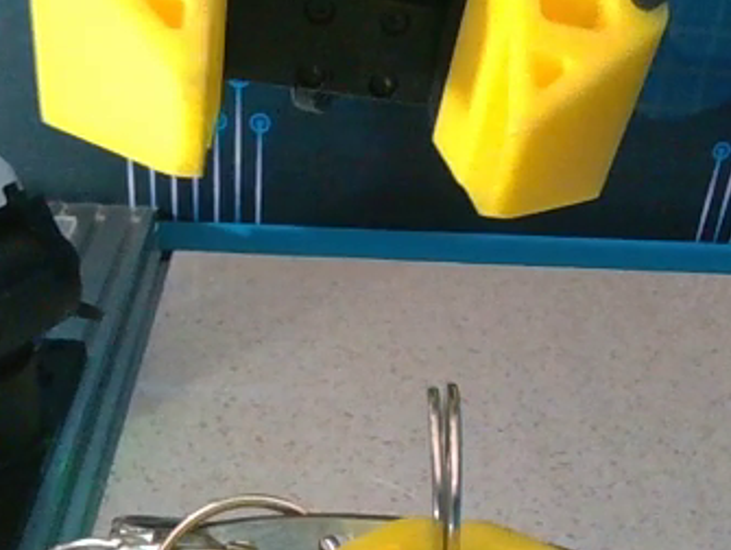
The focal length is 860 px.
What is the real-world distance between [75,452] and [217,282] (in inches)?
8.11

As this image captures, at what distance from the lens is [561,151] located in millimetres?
119

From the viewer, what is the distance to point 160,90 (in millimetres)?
107

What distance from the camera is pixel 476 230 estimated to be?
81.1cm

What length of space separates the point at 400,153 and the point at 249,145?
0.437 feet

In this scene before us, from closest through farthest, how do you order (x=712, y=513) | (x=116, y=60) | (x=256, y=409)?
(x=116, y=60) < (x=712, y=513) < (x=256, y=409)

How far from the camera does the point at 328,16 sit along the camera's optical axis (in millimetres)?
173

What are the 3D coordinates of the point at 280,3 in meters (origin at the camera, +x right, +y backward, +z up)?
(-0.017, -0.171, 0.054)

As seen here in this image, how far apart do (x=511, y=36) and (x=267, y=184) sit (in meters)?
0.67

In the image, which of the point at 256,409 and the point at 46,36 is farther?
the point at 256,409

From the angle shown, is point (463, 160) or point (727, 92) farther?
point (727, 92)

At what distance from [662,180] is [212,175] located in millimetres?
420

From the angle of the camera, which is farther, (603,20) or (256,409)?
(256,409)

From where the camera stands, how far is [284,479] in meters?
0.50

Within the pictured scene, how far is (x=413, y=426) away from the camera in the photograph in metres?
0.55

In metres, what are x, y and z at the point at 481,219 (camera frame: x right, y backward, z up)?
(0.110, -0.805, 0.053)

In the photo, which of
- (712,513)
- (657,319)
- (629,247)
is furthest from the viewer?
(629,247)

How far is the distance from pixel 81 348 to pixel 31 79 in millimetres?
264

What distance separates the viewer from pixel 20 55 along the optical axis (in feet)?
2.32

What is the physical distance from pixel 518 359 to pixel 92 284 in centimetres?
32.2

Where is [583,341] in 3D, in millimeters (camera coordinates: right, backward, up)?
(167, -645, -51)

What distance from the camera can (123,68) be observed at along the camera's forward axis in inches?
4.35

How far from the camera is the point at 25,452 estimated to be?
477 mm
